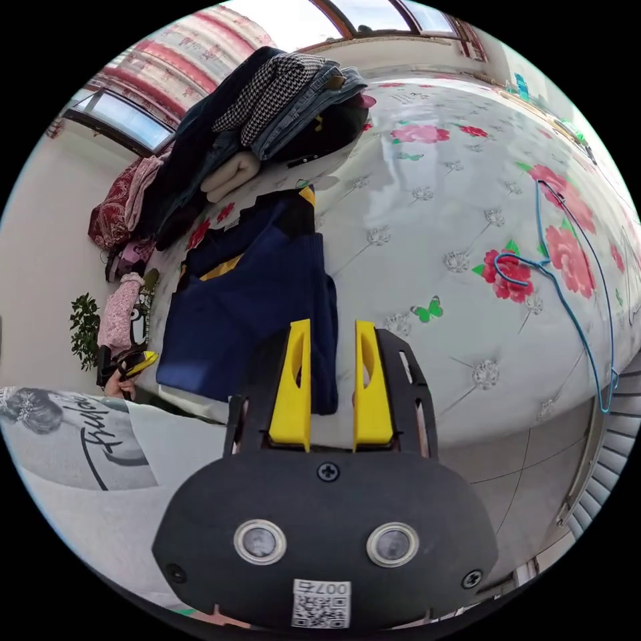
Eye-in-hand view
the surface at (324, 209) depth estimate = 29.3 cm.
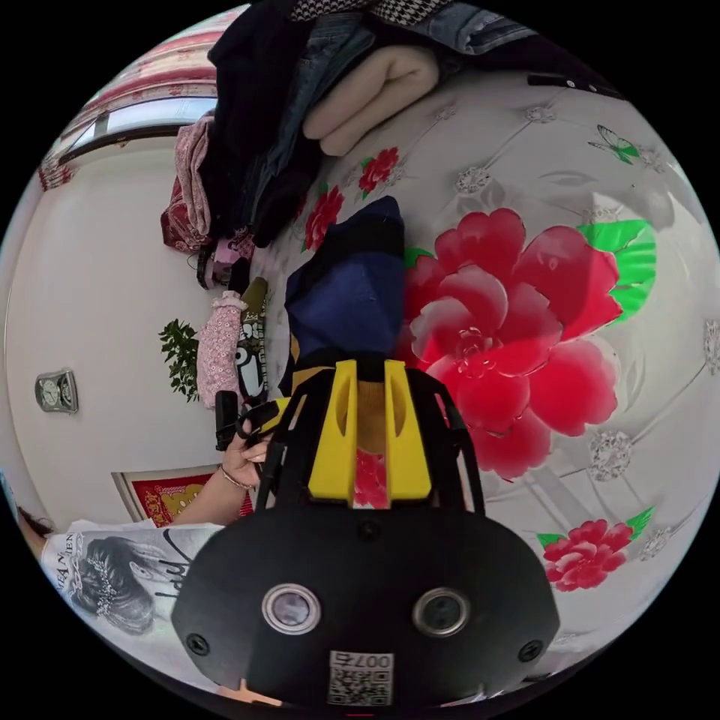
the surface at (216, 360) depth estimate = 47.5 cm.
